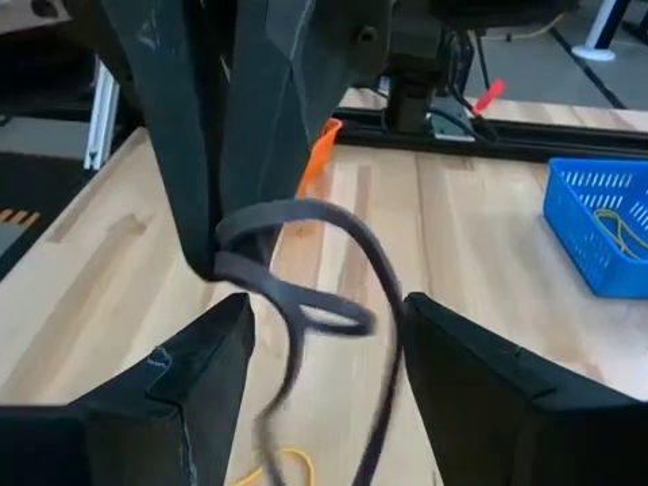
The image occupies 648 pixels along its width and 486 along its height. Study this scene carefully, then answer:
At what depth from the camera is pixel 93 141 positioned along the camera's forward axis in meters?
0.51

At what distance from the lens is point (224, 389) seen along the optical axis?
7.7 centimetres

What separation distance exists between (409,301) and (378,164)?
45.6 centimetres

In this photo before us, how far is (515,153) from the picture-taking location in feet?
1.85

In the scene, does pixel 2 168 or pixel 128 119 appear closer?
pixel 128 119

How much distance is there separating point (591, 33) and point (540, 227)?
3.65m

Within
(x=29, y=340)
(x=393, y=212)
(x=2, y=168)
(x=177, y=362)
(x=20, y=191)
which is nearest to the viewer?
(x=177, y=362)

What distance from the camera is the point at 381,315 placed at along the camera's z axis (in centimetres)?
36.8

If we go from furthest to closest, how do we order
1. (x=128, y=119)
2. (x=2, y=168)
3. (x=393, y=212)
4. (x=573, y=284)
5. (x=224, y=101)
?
(x=2, y=168), (x=128, y=119), (x=393, y=212), (x=573, y=284), (x=224, y=101)

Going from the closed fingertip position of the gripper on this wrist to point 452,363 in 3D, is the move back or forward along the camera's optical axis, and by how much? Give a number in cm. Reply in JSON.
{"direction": "back", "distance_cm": 2.8}

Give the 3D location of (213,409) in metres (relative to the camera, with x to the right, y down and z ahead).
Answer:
(-0.018, 0.027, 0.071)

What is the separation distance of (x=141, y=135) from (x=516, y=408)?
595 mm

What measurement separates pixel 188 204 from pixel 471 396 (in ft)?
0.19

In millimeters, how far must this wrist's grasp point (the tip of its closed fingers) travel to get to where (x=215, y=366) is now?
44

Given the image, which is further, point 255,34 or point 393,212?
point 393,212

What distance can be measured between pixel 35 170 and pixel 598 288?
7.234 ft

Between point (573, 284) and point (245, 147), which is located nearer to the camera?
point (245, 147)

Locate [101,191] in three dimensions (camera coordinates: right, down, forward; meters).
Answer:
(-0.246, -0.058, 0.469)

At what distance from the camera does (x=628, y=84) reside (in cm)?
297.0

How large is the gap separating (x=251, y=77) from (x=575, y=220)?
0.42 meters

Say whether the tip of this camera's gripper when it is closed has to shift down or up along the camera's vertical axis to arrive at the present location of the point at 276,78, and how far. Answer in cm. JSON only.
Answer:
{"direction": "up", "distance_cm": 4.6}

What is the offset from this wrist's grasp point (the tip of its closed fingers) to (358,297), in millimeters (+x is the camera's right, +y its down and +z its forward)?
(26, 29, 270)

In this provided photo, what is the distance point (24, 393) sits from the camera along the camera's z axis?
29.1 centimetres

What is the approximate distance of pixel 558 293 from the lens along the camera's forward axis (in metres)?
0.40

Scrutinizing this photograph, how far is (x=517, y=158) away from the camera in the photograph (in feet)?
1.86

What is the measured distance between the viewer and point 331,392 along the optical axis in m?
0.31

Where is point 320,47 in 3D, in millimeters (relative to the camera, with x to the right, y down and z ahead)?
(-1, -47, 105)
